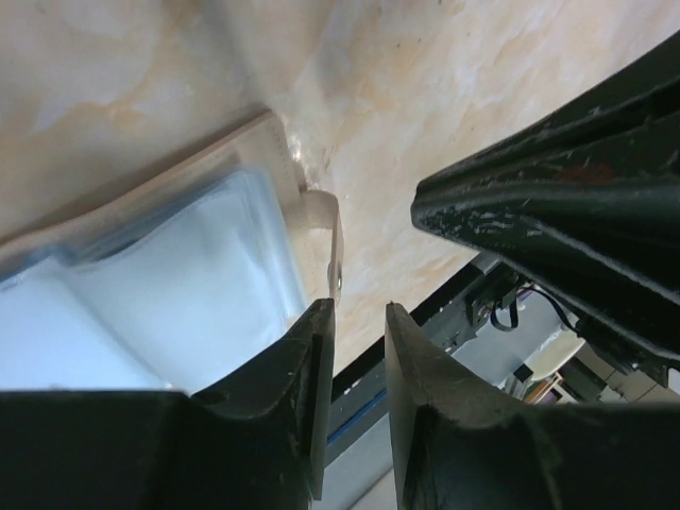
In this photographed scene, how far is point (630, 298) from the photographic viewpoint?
0.113 metres

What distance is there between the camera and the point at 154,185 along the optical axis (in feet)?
0.464

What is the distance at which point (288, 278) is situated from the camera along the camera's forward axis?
206mm

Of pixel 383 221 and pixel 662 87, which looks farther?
pixel 383 221

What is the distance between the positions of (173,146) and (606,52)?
10.43 inches

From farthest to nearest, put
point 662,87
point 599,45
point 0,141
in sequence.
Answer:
point 599,45 → point 0,141 → point 662,87

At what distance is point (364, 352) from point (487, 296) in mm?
133

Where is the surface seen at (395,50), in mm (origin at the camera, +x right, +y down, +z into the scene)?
(20, -75, 167)

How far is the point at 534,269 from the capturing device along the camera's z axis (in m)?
0.126

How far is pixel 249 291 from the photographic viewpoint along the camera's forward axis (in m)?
0.189

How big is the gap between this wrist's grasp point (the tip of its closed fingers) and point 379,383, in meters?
0.268

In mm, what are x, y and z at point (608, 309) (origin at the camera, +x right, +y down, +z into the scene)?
(70, 14, 116)

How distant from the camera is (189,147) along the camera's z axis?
141mm

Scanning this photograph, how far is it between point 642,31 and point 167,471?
1.171ft

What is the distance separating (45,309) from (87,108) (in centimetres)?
6.2

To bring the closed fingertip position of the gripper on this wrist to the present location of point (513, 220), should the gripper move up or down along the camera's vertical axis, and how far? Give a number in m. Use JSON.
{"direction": "up", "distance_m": 0.028}

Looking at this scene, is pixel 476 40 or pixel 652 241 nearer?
pixel 652 241

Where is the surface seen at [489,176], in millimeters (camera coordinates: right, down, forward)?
(36, -19, 110)

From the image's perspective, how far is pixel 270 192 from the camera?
0.170 metres

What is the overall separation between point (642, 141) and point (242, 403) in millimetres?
82

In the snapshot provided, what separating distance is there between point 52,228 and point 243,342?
0.097 metres

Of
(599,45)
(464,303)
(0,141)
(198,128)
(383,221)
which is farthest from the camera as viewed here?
(464,303)

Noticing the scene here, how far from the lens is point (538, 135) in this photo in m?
0.102

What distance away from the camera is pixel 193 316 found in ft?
0.579

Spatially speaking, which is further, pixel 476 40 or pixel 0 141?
pixel 476 40

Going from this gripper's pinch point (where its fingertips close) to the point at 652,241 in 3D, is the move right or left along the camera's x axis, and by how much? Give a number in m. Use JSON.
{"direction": "right", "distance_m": 0.064}

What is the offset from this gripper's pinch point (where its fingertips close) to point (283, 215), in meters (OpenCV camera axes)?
(-0.028, -0.035, 0.033)
